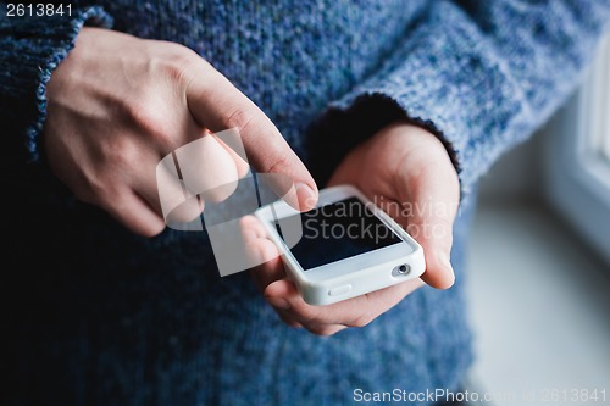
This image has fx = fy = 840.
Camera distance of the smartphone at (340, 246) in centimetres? 43.9 cm
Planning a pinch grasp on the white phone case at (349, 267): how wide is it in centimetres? 5.5 cm
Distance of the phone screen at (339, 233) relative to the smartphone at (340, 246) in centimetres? 1.8 cm
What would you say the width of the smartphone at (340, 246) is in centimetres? 6.1 cm
